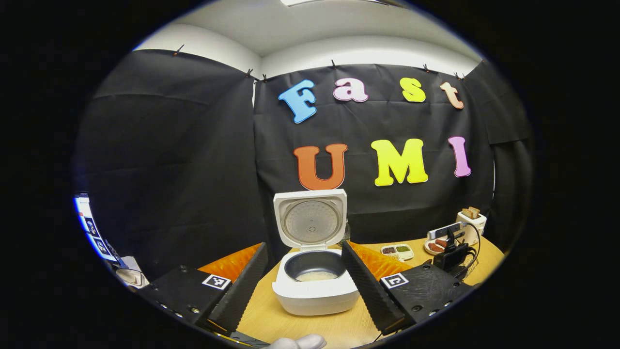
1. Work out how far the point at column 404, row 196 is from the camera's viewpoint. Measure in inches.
29.0 inches.
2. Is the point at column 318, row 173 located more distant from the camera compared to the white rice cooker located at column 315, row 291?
Yes.
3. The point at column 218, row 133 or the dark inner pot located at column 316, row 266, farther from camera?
The point at column 218, row 133.
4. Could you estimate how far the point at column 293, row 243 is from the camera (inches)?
20.4 inches.
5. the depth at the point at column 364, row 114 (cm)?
78.7 centimeters.
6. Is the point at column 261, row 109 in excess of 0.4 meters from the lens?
Yes.
